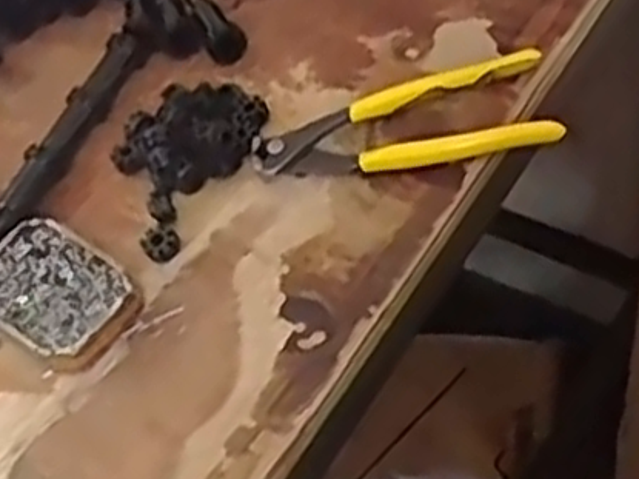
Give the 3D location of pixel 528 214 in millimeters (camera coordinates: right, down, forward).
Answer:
(237, -28, 1115)

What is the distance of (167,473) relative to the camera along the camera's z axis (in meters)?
0.47

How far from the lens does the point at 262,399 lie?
1.560 feet

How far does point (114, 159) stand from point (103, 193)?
0.066 ft

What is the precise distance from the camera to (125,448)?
0.48 m

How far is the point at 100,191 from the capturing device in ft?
1.89

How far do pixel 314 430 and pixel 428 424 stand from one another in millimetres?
744

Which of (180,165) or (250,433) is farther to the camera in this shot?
(180,165)

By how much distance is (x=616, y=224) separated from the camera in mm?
1055

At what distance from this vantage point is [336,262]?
0.51 m

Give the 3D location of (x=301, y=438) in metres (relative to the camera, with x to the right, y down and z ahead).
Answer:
(-0.008, 0.092, 0.463)

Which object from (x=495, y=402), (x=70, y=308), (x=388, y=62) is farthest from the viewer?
(x=495, y=402)

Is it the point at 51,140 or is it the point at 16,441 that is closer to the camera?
the point at 16,441

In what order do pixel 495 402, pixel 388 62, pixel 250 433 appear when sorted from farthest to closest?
pixel 495 402 → pixel 388 62 → pixel 250 433

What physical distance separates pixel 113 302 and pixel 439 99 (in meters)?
0.20

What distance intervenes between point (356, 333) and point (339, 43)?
0.19m

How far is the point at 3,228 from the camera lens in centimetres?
55.3

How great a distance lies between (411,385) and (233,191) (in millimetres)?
701

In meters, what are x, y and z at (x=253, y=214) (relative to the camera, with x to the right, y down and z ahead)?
(-0.035, -0.013, 0.537)

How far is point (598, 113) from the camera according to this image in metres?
0.96

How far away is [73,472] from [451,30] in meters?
0.32

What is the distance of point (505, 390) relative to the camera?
1193 mm

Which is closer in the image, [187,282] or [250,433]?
[250,433]
